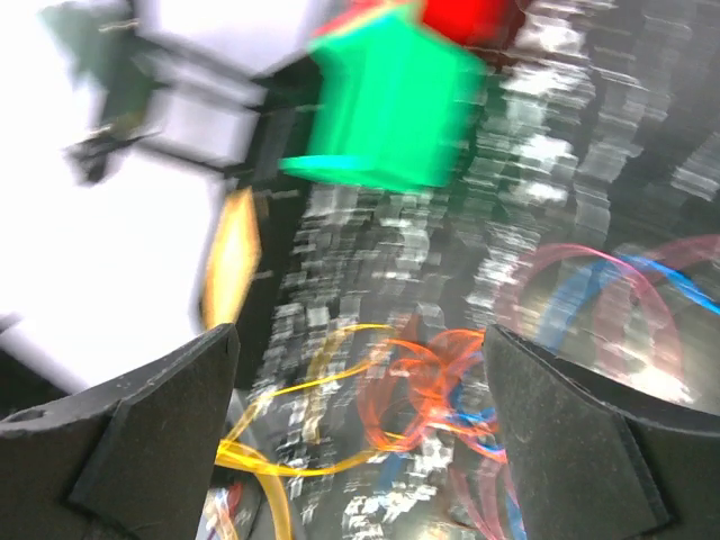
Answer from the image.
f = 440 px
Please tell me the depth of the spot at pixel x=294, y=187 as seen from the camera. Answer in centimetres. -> About 47.8 cm.
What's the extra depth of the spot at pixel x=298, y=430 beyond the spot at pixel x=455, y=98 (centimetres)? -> About 15.4 cm.
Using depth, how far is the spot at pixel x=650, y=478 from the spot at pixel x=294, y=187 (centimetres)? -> ~45.0 cm
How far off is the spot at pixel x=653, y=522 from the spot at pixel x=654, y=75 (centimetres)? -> About 24.8 cm apart.
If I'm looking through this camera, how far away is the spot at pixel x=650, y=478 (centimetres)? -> Roughly 6.2 cm.
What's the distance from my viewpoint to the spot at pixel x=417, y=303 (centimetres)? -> Around 36.0 cm.
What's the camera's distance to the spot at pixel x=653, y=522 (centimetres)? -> About 6.5 cm from the camera.
